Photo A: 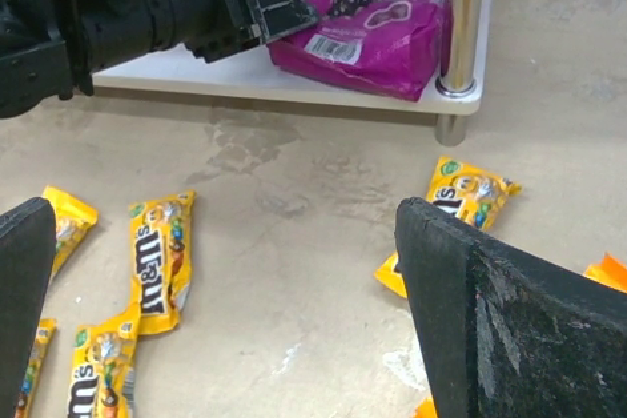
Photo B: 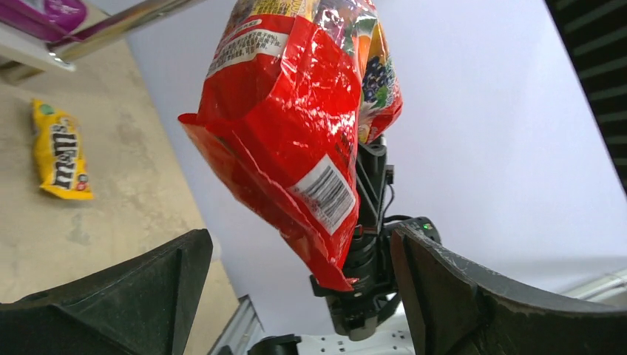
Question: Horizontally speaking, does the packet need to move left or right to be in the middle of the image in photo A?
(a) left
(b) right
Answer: b

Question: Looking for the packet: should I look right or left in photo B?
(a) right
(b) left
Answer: b

